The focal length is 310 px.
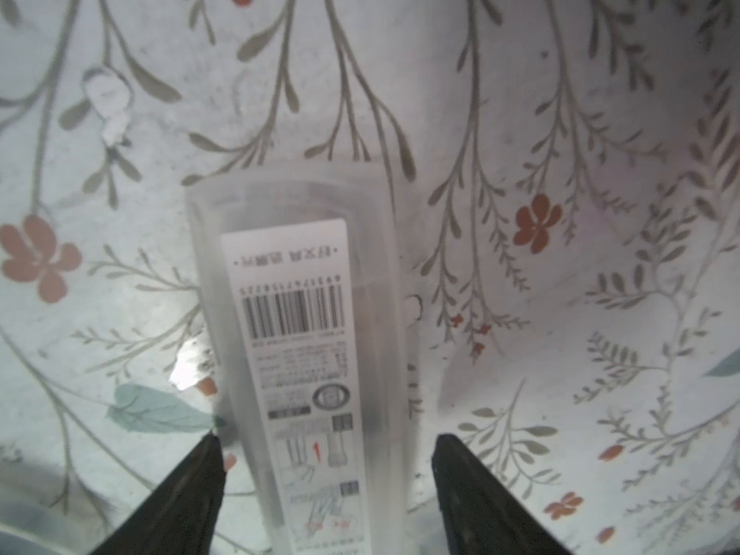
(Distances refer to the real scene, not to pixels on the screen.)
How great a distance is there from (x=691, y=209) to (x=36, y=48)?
6.52 inches

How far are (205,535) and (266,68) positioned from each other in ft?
0.357

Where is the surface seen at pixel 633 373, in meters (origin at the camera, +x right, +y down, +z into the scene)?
(0.091, 0.031, 0.120)

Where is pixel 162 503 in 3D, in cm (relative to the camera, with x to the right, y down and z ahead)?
(-4.6, 4.7, 6.5)

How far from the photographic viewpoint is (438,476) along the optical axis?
0.095m

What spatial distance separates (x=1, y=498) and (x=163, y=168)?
110mm

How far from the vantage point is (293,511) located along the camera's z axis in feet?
0.355

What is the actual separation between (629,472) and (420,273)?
12.9cm

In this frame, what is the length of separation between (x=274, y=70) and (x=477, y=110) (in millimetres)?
48

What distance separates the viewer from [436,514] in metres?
0.125

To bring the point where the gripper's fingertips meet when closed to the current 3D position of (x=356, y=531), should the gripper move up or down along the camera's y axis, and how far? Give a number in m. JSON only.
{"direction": "down", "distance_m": 0.040}

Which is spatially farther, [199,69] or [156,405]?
[156,405]

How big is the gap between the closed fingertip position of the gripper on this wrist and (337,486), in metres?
0.023

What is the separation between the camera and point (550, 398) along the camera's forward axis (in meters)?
0.116

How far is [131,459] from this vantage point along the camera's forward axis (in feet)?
0.289

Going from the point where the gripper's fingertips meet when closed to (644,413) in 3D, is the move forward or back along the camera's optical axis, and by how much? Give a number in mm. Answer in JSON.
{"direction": "forward", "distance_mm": 33}

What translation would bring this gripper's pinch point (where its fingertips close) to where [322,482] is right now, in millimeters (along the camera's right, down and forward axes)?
(-6, 16, 11)

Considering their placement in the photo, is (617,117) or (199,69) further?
(617,117)

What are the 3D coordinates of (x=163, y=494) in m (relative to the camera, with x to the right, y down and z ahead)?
(-0.047, 0.046, 0.067)

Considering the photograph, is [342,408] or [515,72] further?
[342,408]

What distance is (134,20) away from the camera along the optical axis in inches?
2.19

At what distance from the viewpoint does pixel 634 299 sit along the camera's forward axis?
0.108 metres

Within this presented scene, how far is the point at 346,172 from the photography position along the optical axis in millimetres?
75

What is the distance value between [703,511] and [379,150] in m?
0.214

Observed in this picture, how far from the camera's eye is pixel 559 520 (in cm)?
14.2
